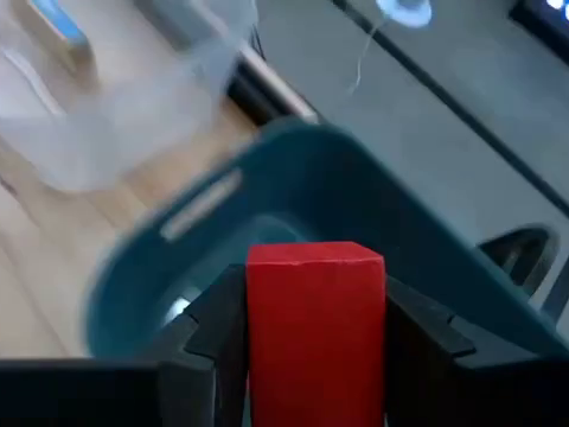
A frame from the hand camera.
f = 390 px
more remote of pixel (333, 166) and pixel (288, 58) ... pixel (288, 58)
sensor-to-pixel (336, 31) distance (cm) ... 164
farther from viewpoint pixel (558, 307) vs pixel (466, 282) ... pixel (558, 307)
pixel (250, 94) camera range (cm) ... 27
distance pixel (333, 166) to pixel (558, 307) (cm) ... 149
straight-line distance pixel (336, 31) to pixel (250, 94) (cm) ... 155
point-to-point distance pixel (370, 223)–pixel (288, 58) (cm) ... 143
